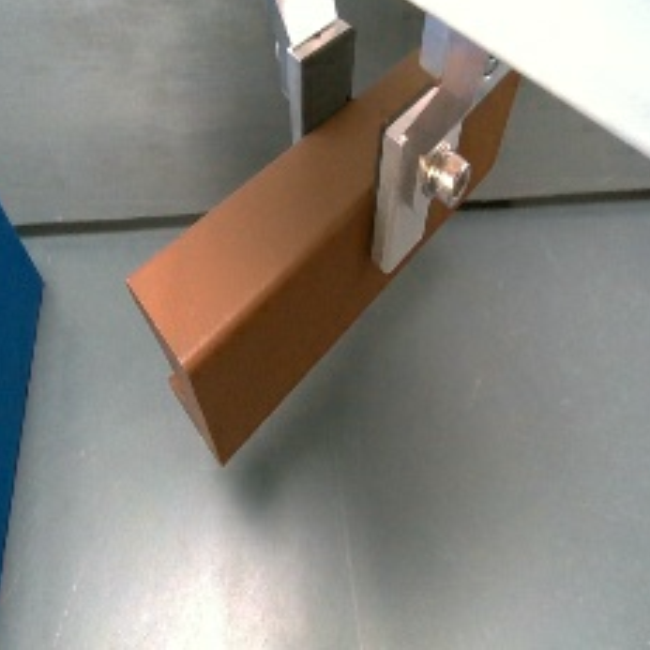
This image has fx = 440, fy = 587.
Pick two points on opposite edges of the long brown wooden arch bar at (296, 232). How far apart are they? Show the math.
True size ≈ 5.8 cm
Edges: (254, 180), (360, 311)
Size in pixels = √((360 − 254)² + (311 − 180)²) = 169 px
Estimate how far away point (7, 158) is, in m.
0.235
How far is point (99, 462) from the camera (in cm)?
19.2
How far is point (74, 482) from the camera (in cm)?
18.8
